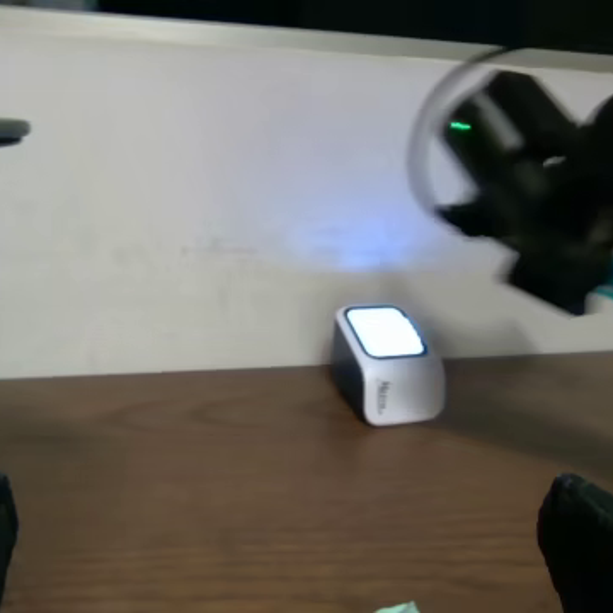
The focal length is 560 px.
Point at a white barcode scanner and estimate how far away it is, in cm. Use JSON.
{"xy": [385, 366], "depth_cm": 53.5}
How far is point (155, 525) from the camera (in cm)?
40.2
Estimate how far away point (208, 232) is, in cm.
60.8
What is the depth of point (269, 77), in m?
0.570
